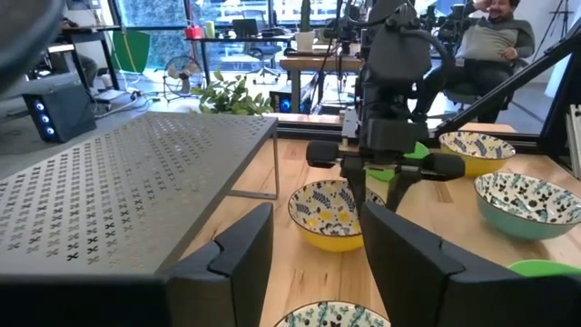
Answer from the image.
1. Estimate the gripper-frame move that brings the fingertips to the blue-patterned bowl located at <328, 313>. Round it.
right: 0.02 meters; down: 0.14 meters; forward: 0.09 meters
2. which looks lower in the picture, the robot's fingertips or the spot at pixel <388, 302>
the spot at pixel <388, 302>
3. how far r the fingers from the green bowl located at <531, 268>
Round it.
0.30 meters
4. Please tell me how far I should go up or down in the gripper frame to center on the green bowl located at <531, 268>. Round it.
down: 0.14 meters
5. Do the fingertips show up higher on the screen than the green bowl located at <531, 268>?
yes
